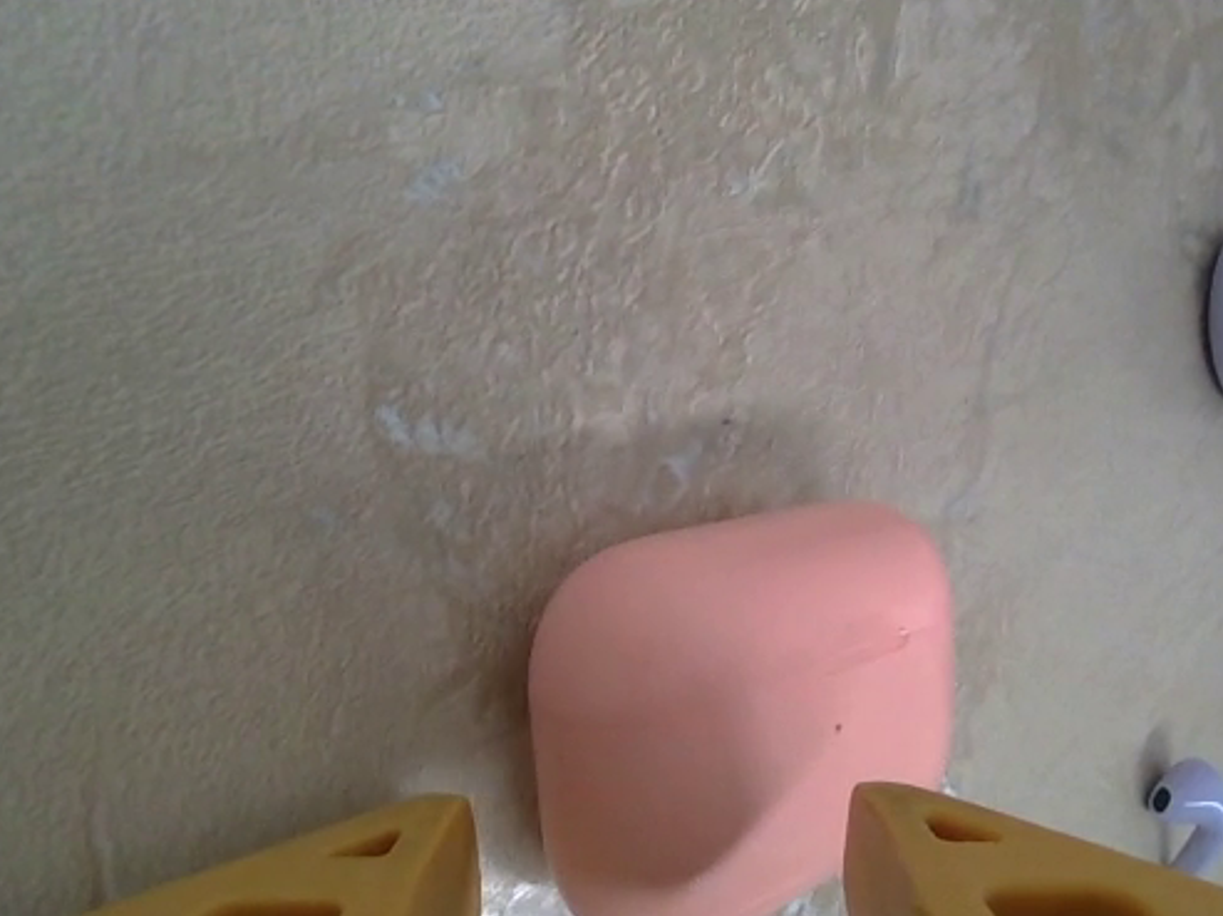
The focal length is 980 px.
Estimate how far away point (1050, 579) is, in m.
0.183
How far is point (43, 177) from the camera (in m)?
0.076
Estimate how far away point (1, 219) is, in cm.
7.4
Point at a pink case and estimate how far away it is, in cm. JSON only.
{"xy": [733, 671], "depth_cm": 10.0}
